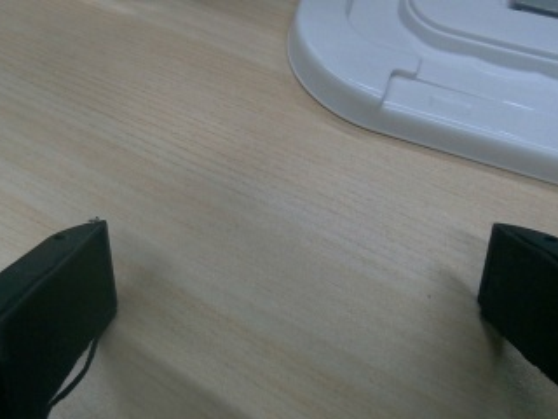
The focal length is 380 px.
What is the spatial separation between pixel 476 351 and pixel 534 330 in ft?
0.07

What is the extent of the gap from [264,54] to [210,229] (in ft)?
0.23

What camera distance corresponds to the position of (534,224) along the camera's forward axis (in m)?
0.11

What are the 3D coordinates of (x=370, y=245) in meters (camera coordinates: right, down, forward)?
(0.025, 0.010, 0.104)

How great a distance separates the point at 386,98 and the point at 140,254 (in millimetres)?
84

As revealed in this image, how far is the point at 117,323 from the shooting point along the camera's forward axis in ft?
0.30

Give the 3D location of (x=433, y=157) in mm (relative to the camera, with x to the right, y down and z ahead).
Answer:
(47, -16, 118)

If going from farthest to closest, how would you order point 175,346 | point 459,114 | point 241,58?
1. point 241,58
2. point 459,114
3. point 175,346

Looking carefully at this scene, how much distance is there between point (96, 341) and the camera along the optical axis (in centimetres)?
9.0

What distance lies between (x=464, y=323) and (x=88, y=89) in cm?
13.5

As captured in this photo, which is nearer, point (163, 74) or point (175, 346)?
point (175, 346)

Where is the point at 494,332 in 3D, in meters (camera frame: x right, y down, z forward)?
(0.053, 0.030, 0.095)

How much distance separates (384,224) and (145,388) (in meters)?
0.07

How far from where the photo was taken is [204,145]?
0.385 ft

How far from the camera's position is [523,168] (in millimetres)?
115

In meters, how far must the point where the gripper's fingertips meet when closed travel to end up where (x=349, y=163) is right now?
0.03

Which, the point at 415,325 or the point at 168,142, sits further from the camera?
the point at 168,142

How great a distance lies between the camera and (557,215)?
111mm

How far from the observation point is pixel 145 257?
100 millimetres

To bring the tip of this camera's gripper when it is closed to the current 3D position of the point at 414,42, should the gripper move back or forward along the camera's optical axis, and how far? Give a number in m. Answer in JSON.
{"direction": "forward", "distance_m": 0.018}

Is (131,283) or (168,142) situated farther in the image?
(168,142)

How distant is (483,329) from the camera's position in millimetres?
95

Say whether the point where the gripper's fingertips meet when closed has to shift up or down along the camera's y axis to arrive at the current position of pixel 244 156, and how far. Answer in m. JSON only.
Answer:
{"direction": "up", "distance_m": 0.023}

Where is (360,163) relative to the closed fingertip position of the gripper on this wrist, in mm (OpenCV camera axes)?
(21, -20, 4)

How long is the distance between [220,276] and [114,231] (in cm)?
3.3

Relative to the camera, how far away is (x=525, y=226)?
10.8cm

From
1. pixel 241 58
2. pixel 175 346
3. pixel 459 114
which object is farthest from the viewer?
pixel 241 58
